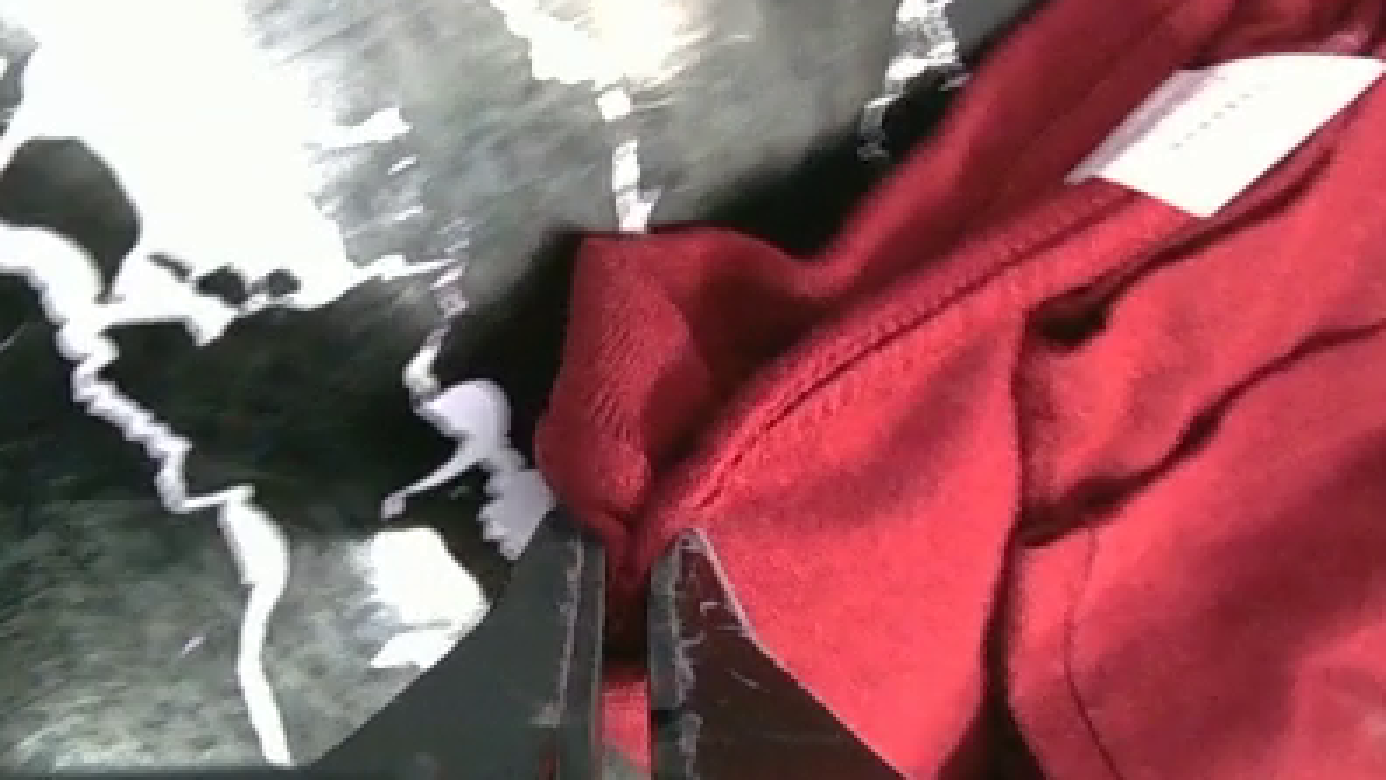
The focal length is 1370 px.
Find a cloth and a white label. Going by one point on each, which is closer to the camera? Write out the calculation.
Cloth: pixel (1300, 508), depth ≈ 23.6 cm
White label: pixel (1216, 131), depth ≈ 16.9 cm
Depths: 16.9 < 23.6
Closer: white label
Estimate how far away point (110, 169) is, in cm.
10.6
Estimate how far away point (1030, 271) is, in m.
0.16
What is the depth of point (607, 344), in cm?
13.8
